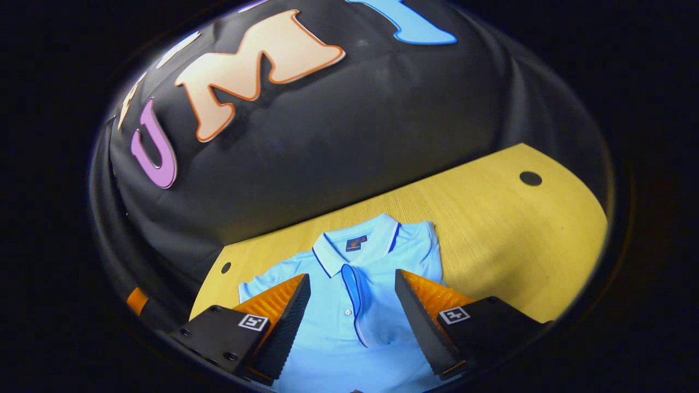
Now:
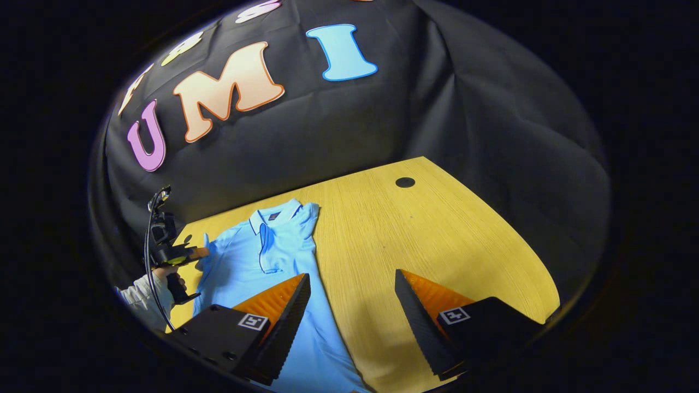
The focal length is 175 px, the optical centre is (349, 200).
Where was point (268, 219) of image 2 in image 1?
[346, 249]
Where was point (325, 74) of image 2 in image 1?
[398, 35]
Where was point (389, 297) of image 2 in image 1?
out of view
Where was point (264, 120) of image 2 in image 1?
[319, 92]
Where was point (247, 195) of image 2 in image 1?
[302, 209]
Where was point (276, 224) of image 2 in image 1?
[365, 261]
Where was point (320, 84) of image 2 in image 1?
[395, 46]
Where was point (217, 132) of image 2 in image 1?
[245, 121]
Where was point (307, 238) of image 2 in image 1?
hidden
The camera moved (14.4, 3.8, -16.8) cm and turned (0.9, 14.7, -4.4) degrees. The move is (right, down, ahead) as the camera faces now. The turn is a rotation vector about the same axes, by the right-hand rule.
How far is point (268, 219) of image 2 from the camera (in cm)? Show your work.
Same point in image 1: (346, 249)
Lens distortion: too large to triangulate
Depth: about 45.6 cm
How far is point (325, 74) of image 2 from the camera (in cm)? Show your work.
Same point in image 1: (398, 35)
Lens distortion: too large to triangulate
Depth: about 36.9 cm
